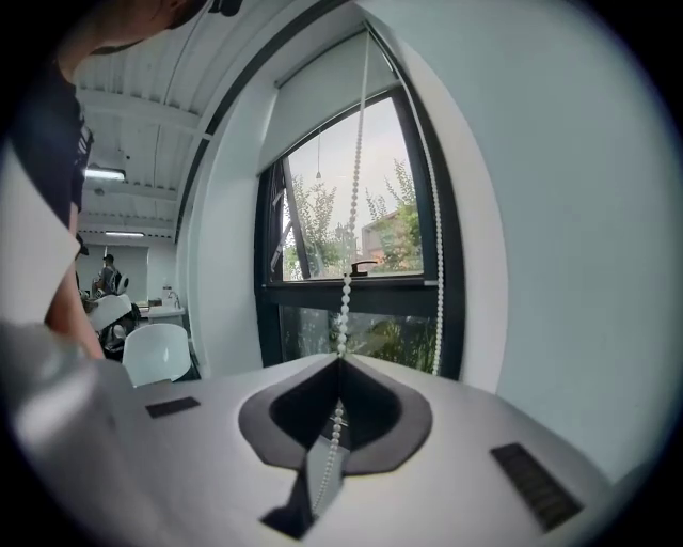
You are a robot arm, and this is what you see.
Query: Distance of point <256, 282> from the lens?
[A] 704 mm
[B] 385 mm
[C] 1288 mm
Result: [A] 704 mm
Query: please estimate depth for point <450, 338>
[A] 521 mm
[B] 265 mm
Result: [B] 265 mm
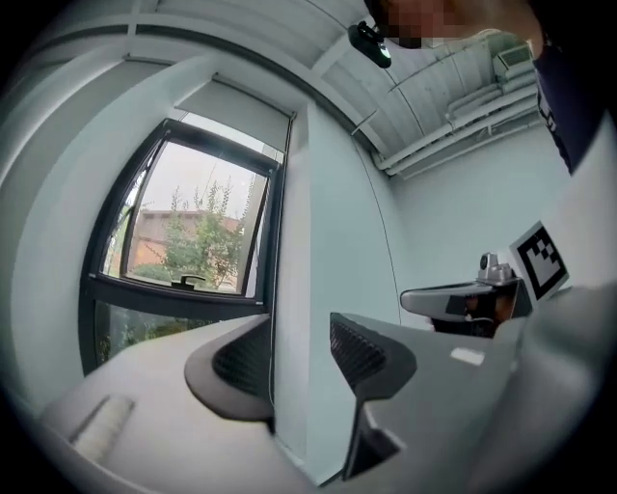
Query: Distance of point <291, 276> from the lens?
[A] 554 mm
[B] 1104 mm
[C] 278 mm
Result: [A] 554 mm
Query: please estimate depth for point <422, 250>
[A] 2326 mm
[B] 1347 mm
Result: [B] 1347 mm
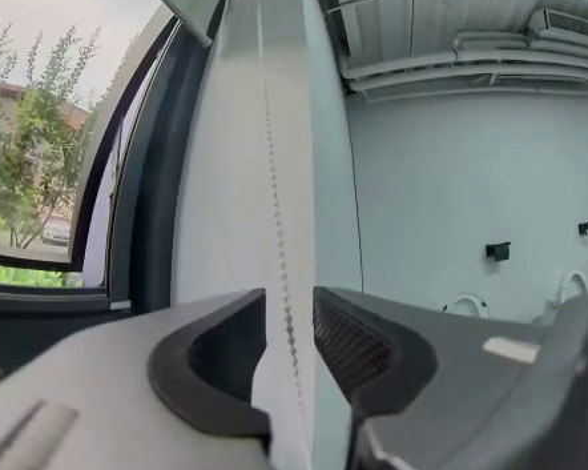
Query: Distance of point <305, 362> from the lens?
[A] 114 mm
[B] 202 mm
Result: [B] 202 mm
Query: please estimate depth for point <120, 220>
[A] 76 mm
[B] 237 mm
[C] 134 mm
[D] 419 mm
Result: [B] 237 mm
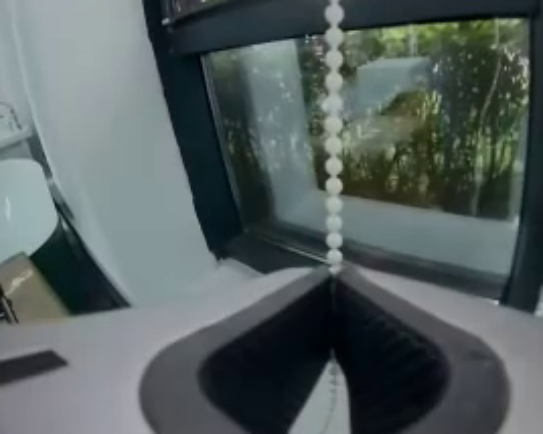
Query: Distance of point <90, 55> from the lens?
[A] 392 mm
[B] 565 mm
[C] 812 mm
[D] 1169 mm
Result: [B] 565 mm
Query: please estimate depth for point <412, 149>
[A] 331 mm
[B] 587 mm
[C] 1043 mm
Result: [B] 587 mm
